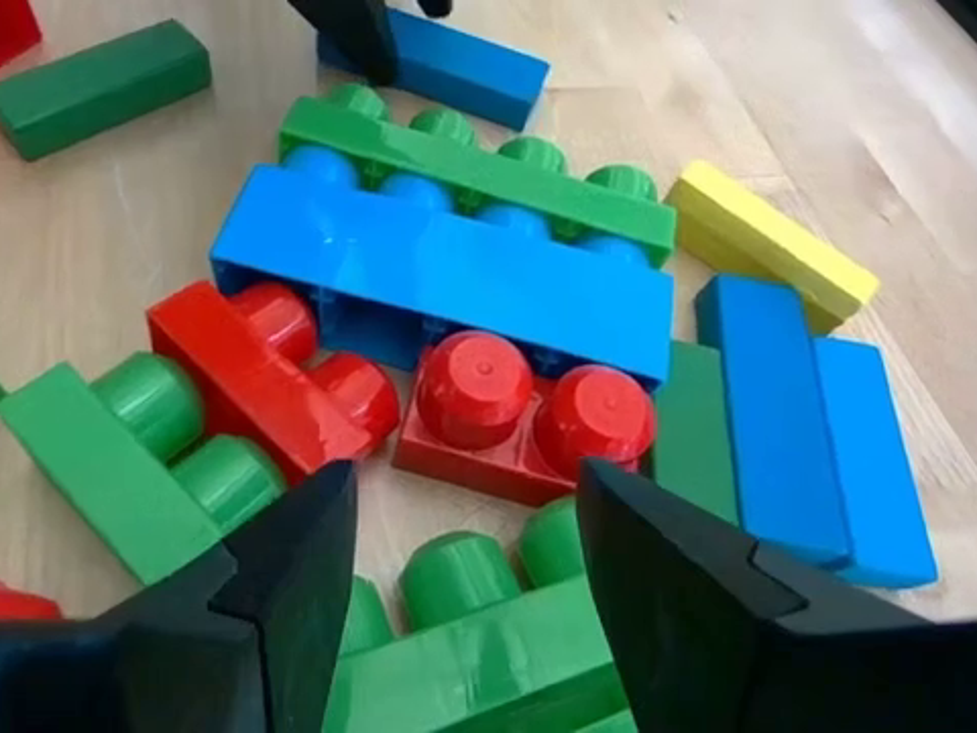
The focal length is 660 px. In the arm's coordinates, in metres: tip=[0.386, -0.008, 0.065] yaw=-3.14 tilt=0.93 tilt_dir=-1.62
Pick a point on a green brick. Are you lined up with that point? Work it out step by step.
Green brick: pixel (465, 611)
Where the gripper would land if lowered straight down: (438, 569)
Offset right in the picture: about 0.006 m
Offset up in the picture: about -0.010 m
Picture right, in the arm's axes = (cos(yaw), sin(yaw)) = (cos(-3.14), sin(-3.14)) = (-1.000, -0.002)
Picture up, in the arm's axes = (-sin(yaw), cos(yaw)) = (0.002, -1.000)
Move = offset right * picture right + offset up * picture up = 0.006 * (-1.000, -0.002) + (-0.010) * (0.002, -1.000) = (-0.006, 0.010) m
Goal = tip + move = (0.386, -0.008) + (-0.006, 0.010) = (0.380, 0.002) m
Distance to move = sqrt((-0.006)^2 + 0.010^2) = 0.012 m
Lined up (within 0.02 m)? 0.012 < 0.02, so yes
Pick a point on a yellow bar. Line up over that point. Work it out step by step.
Yellow bar: pixel (768, 243)
Where the gripper would land if lowered straight down: (438, 569)
Offset right in the picture: about 0.112 m
Offset up in the picture: about 0.111 m
Picture right, in the arm's axes = (cos(yaw), sin(yaw)) = (cos(-3.14), sin(-3.14)) = (-1.000, -0.002)
Picture up, in the arm's axes = (-sin(yaw), cos(yaw)) = (0.002, -1.000)
Move = offset right * picture right + offset up * picture up = 0.112 * (-1.000, -0.002) + 0.111 * (0.002, -1.000) = (-0.112, -0.111) m
Goal = tip + move = (0.386, -0.008) + (-0.112, -0.111) = (0.274, -0.119) m
Distance to move = sqrt((-0.112)^2 + (-0.111)^2) = 0.158 m
Lined up already (within 0.02 m)? 0.158 >= 0.02, so no
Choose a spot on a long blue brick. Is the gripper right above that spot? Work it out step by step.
Long blue brick: pixel (442, 277)
Where the gripper would land if lowered straight down: (438, 569)
Offset right in the picture: about 0.001 m
Offset up in the picture: about 0.076 m
Picture right, in the arm's axes = (cos(yaw), sin(yaw)) = (cos(-3.14), sin(-3.14)) = (-1.000, -0.002)
Picture up, in the arm's axes = (-sin(yaw), cos(yaw)) = (0.002, -1.000)
Move = offset right * picture right + offset up * picture up = 0.001 * (-1.000, -0.002) + 0.076 * (0.002, -1.000) = (-0.001, -0.076) m
Goal = tip + move = (0.386, -0.008) + (-0.001, -0.076) = (0.385, -0.084) m
Distance to move = sqrt((-0.001)^2 + (-0.076)^2) = 0.076 m
Lined up (within 0.02 m)? 0.076 >= 0.02, so no
